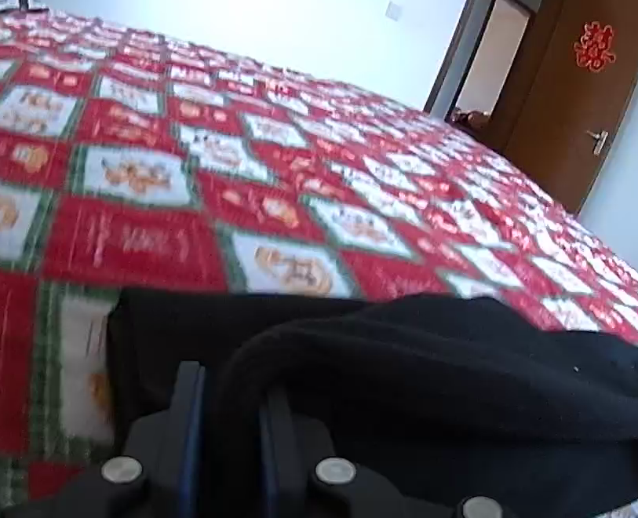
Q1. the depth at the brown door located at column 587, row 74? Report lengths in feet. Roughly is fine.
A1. 9 feet

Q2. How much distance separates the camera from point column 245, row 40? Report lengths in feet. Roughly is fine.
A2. 7 feet

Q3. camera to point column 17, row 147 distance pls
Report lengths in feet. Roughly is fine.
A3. 1 foot

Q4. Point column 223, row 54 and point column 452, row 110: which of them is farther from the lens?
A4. point column 452, row 110

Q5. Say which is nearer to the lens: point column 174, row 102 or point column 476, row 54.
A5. point column 174, row 102

